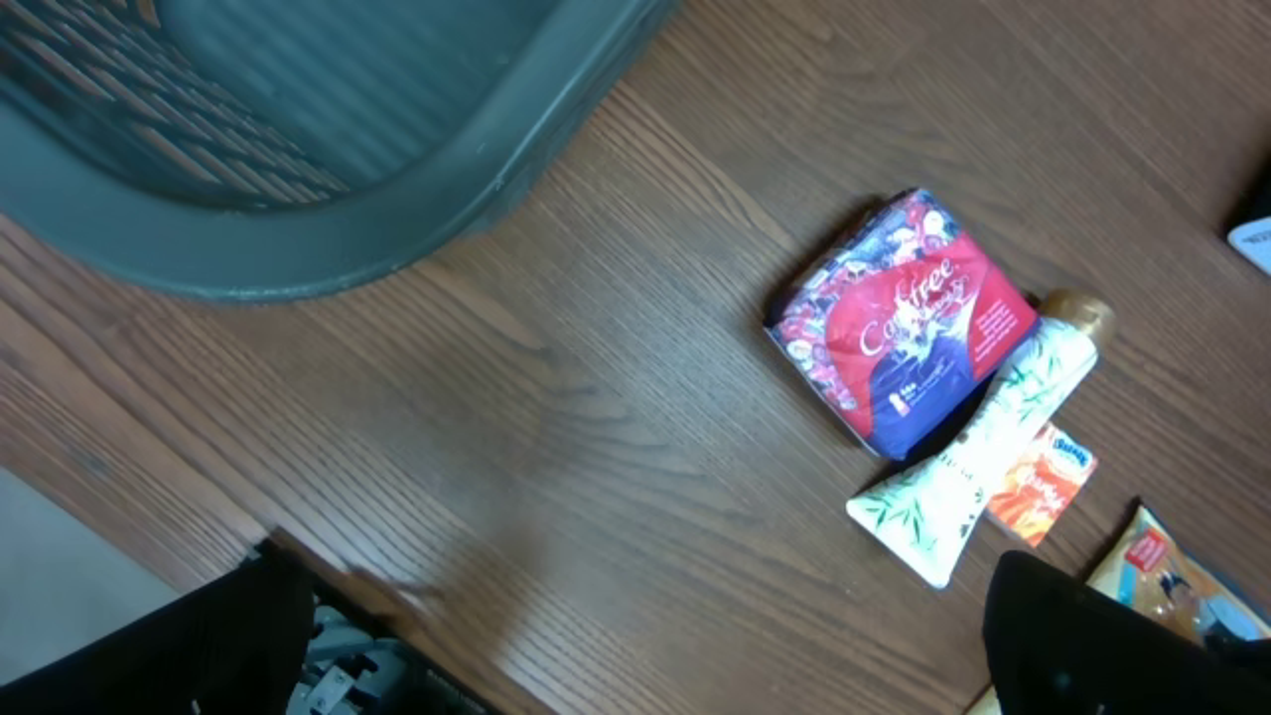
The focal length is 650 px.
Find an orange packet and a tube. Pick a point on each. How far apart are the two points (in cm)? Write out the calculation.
Orange packet: at (1053, 469), depth ≈ 42.6 cm
Tube: at (920, 509), depth ≈ 40.4 cm
Difference across the image ≈ 10.2 cm
Depth difference = 42.6 - 40.4 = 2.2 cm
Total distance = √(difference across the image² + depth difference²) = √(10.2² + 2.2²) = 10.4 cm
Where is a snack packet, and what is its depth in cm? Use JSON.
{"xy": [1148, 574], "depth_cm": 47.4}
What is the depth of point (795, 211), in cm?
43.1
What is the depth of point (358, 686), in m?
0.385
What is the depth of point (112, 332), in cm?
38.2
